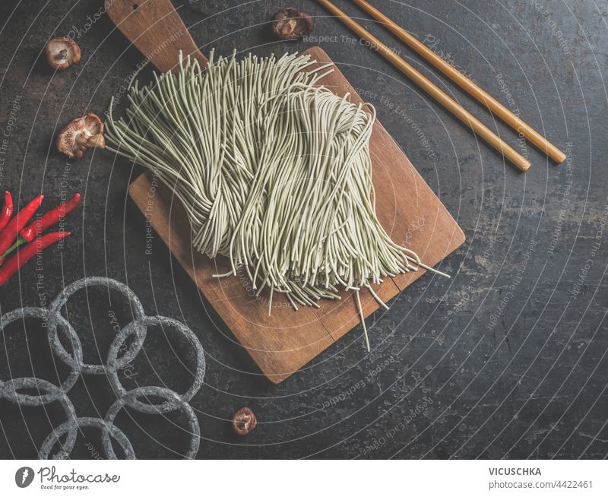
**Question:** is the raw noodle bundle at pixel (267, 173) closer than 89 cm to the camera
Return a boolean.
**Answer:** True

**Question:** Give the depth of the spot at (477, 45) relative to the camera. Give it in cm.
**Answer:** 59.8 cm.

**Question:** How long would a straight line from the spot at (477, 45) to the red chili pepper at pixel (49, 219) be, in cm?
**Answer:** 34.2 cm.

